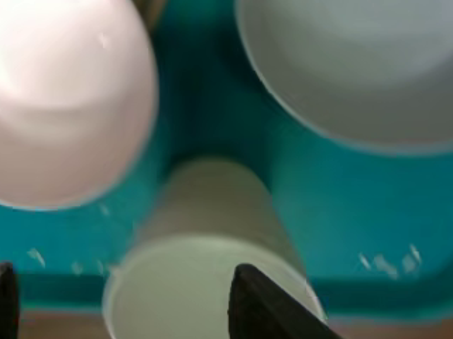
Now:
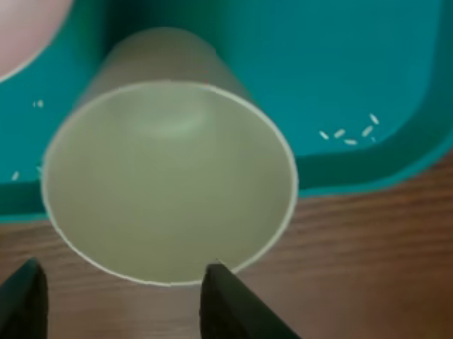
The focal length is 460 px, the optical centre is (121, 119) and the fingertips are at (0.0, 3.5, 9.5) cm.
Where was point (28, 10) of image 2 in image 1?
[103, 139]
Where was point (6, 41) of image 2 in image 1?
[83, 165]
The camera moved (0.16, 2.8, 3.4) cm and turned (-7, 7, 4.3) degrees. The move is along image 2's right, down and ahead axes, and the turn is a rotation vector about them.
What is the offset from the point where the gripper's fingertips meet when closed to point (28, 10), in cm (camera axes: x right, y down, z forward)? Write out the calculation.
Match in image 1: (103, 139)
Lens distortion: small
Without the rotation = (103, 139) rotated by (7, -7, -4.3) degrees = (46, 86)
Shift in y = 86 - 10 = 76 px
Pixels from centre = 86 - 119 = -33 px
Depth = (focal length * move down - pixels from centre * move ahead) / shift = (460 * 2.8 - (-33) * 3.4) / 76 = (1288 - (-112.2)) / 76 = 1400.2 / 76 = 18.4 cm
Right of the camera = (x - centre x) * depth / focal length = (28 - 121) * 18.4 / 460 = -3.7 cm
Down from the camera = (y - centre y) * depth / focal length = (10 - 119) * 18.4 / 460 = -4.4 cm
Offset = (right, down, depth) - fingertips = (-3.7, -4.4, 18.4) - (0.0, 3.5, 9.5) = (-3.7, -7.9, 8.9) cm
If I closed now, would that point be between the fingertips? no
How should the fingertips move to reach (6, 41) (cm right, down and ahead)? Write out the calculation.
Match in image 1: (83, 165)
Lens distortion: small
Without the rotation = (83, 165) rotated by (7, -7, -4.3) degrees = (27, 114)
Shift in y = 114 - 41 = 73 px
Pixels from centre = 114 - 119 = -5 px
Depth = (focal length * move down - pixels from centre * move ahead) / shift = (460 * 2.8 - (-5) * 3.4) / 73 = (1288 - (-17)) / 73 = 1305 / 73 = 17.9 cm
Right of the camera = (x - centre x) * depth / focal length = (6 - 121) * 17.9 / 460 = -4.5 cm
Down from the camera = (y - centre y) * depth / focal length = (41 - 119) * 17.9 / 460 = -3.0 cm
Offset = (right, down, depth) - fingertips = (-4.5, -3.0, 17.9) - (0.0, 3.5, 9.5) = (-4.5, -6.5, 8.4) cm
If I closed now, would that point be between the fingertips? no
